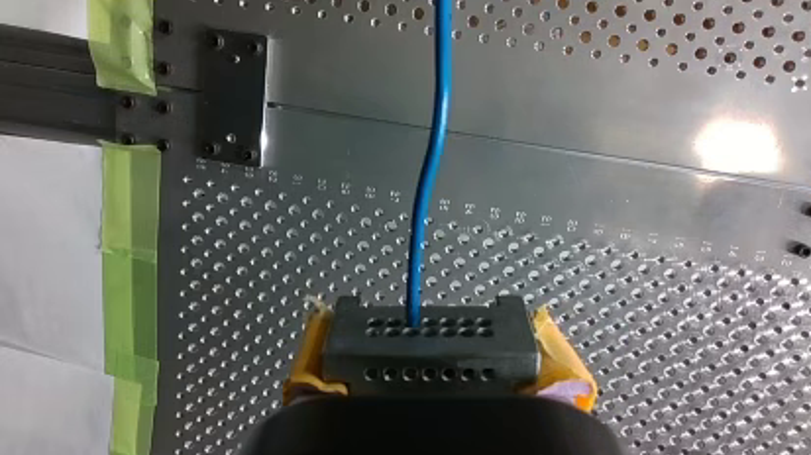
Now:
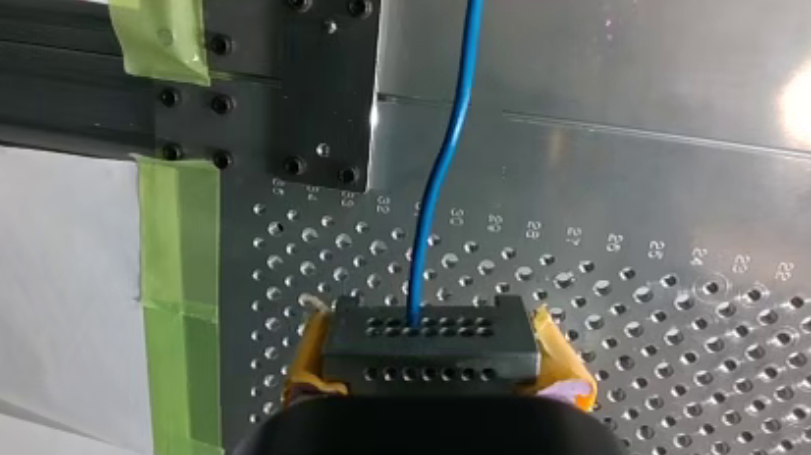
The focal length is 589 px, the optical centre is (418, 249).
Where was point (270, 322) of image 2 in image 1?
[194, 261]
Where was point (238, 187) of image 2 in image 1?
[173, 164]
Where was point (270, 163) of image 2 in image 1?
[195, 147]
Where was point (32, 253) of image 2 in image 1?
[19, 214]
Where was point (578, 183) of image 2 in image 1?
[395, 161]
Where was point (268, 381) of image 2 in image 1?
[192, 306]
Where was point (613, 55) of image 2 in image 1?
[409, 82]
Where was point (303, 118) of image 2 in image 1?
[218, 117]
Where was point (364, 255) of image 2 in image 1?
[260, 212]
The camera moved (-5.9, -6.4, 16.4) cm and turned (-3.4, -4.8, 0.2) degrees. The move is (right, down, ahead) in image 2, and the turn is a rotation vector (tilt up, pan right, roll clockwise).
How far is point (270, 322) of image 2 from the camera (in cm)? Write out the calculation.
Match in image 1: (194, 261)
Lens distortion: small
With the camera's turn undone = (194, 261) rotated by (3.4, 4.8, -0.2) degrees = (249, 227)
Disparity in y = 227 - 322 = -95 px
Pixels from centre = 227 - 249 = -22 px
Depth = (focal length * move down - pixels from centre * move ahead) / disparity = (589 * (-6.4) - (-22) * 16.4) / (-95) = (-3769.6 - (-360.8)) / (-95) = -3408.8 / (-95) = 35.9 cm
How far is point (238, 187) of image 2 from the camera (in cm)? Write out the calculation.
Match in image 1: (173, 164)
Lens distortion: small
With the camera's turn undone = (173, 164) rotated by (3.4, 4.8, -0.2) degrees = (227, 132)
Disparity in y = 132 - 187 = -55 px
Pixels from centre = 132 - 249 = -117 px
Depth = (focal length * move down - pixels from centre * move ahead) / disparity = (589 * (-6.4) - (-117) * 16.4) / (-55) = (-3769.6 - (-1918.8)) / (-55) = -1850.8 / (-55) = 33.7 cm
